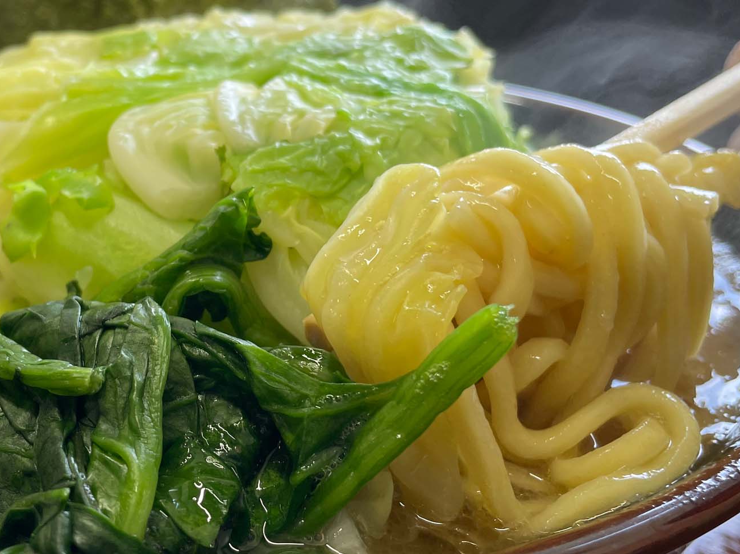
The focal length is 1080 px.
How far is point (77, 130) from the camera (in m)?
0.27
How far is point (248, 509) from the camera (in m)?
0.18
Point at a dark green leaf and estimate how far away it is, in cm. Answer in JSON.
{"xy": [3, 355], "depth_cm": 18.1}
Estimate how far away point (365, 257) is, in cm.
19.3
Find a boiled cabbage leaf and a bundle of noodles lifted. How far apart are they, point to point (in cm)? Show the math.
Boiled cabbage leaf: pixel (195, 141), depth ≈ 25.1 cm
Bundle of noodles lifted: pixel (569, 305), depth ≈ 21.1 cm
Offset across the image ≈ 8.8 cm
Depth offset = 25.1 - 21.1 = 4.0 cm
Straight-line distance = sqrt(offset across the image^2 + depth offset^2) = sqrt(8.8^2 + 4.0^2) = 9.7 cm
